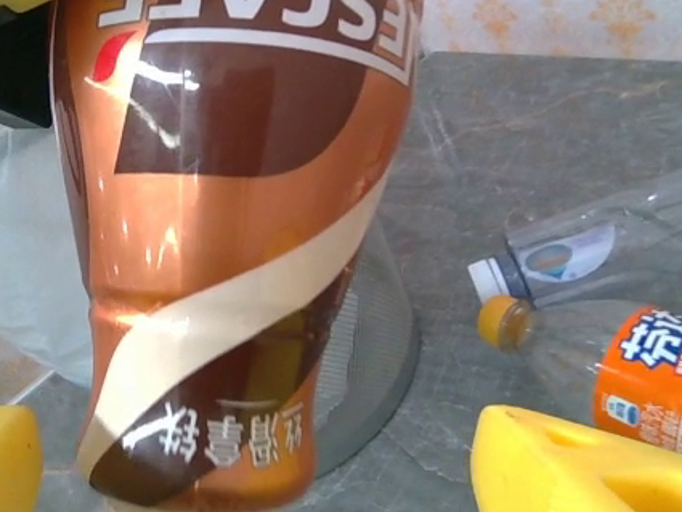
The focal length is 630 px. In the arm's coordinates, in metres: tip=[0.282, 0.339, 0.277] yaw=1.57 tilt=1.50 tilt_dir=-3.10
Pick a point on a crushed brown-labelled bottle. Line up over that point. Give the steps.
Crushed brown-labelled bottle: at (235, 223)
Spot straight below the gripper: (257, 436)
Gap right in the image ≈ 0.015 m, after correcting for the viewing angle (in raw pixels, the point is left of the landing spot)
Gap up in the image ≈ -0.003 m
Image right, in the arm's axes = (cos(yaw), sin(yaw)) = (cos(1.57), sin(1.57)) = (0.001, 1.000)
Image up, in the arm's axes = (-sin(yaw), cos(yaw)) = (-1.000, 0.001)
Move = gap right * image right + gap up * image up = 0.015 * (0.001, 1.000) + (-0.003) * (-1.000, 0.001) = (0.003, 0.015) m
Target = tip + move = (0.282, 0.339) + (0.003, 0.015) = (0.285, 0.354) m
Distance to move = sqrt(0.003^2 + 0.015^2) = 0.015 m
Lined up before the move (within 0.02 m)? 0.015 < 0.02, so yes
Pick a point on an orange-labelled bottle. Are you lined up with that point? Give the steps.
Orange-labelled bottle: at (674, 374)
Spot straight below the gripper: (257, 436)
Gap right in the image ≈ 0.105 m
Gap up in the image ≈ 0.127 m
Image right, in the arm's axes = (cos(yaw), sin(yaw)) = (cos(1.57), sin(1.57)) = (0.001, 1.000)
Image up, in the arm's axes = (-sin(yaw), cos(yaw)) = (-1.000, 0.001)
Move = gap right * image right + gap up * image up = 0.105 * (0.001, 1.000) + 0.127 * (-1.000, 0.001) = (-0.127, 0.105) m
Target = tip + move = (0.282, 0.339) + (-0.127, 0.105) = (0.155, 0.444) m
Distance to move = sqrt((-0.127)^2 + 0.105^2) = 0.165 m
Lined up (within 0.02 m)? 0.165 >= 0.02, so no
